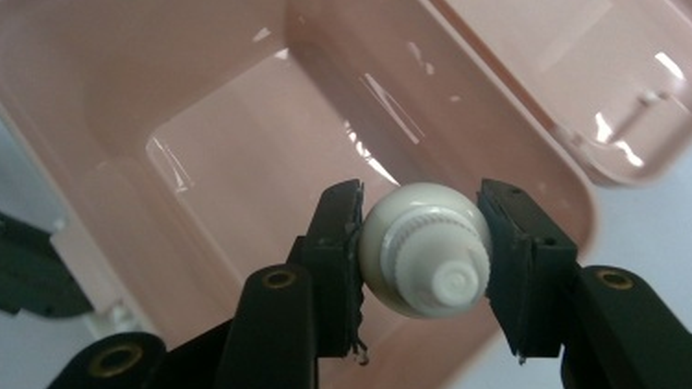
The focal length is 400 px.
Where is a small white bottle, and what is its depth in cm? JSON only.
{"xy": [423, 251], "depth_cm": 7.6}
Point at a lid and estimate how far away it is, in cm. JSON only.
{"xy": [624, 50], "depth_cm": 32.7}
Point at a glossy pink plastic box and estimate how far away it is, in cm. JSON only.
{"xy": [213, 91], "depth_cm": 27.9}
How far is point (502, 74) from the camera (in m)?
0.17
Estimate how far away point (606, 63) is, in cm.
32.4
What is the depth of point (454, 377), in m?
0.14
